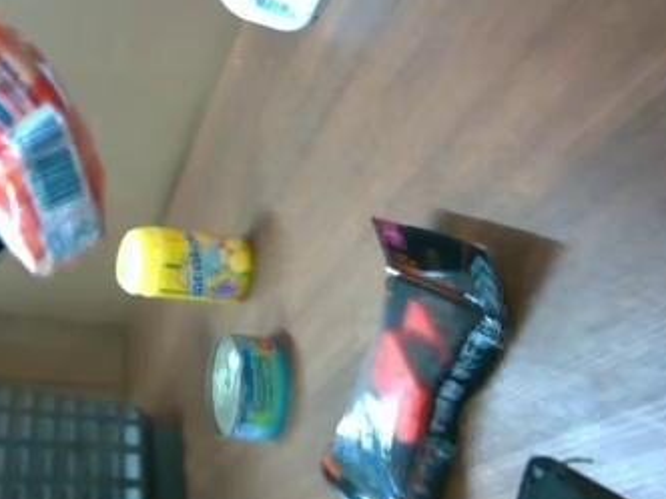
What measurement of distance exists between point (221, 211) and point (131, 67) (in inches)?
7.51

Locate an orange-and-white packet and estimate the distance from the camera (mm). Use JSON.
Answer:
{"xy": [9, 141], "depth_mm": 155}

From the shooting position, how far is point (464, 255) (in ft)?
0.86

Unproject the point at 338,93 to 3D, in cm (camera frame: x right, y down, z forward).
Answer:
(0.2, -9.9, 41.8)

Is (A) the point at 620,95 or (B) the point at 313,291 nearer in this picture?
(A) the point at 620,95

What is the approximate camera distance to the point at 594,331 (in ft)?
0.75

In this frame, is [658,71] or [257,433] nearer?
[658,71]

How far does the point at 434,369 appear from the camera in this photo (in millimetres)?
277

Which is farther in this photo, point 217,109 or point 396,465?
point 217,109

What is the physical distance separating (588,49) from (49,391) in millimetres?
589

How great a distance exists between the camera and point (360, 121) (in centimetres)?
38.6

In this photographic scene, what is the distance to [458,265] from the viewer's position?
0.27 meters

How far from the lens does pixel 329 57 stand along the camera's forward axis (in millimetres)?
433

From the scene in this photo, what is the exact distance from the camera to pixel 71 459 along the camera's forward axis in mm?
605

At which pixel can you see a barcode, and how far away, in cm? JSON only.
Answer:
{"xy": [61, 167], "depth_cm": 16.5}

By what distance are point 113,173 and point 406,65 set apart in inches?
21.57

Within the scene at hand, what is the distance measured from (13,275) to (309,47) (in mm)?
695

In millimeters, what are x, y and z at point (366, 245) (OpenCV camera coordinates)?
(16, -2, 367)

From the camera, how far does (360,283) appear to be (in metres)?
0.37
